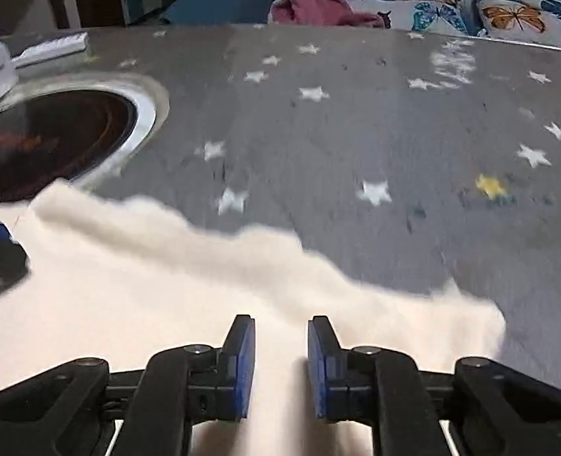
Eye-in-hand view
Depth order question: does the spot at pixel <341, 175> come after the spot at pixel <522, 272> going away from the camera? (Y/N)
Y
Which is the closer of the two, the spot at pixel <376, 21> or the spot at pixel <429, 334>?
The spot at pixel <429, 334>.
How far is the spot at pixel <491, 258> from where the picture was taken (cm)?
The depth is 24.4 centimeters.
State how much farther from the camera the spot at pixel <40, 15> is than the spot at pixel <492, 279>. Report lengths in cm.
About 208.7 centimeters further away.
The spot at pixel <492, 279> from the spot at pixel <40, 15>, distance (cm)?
Straight line: 280.7 centimeters.
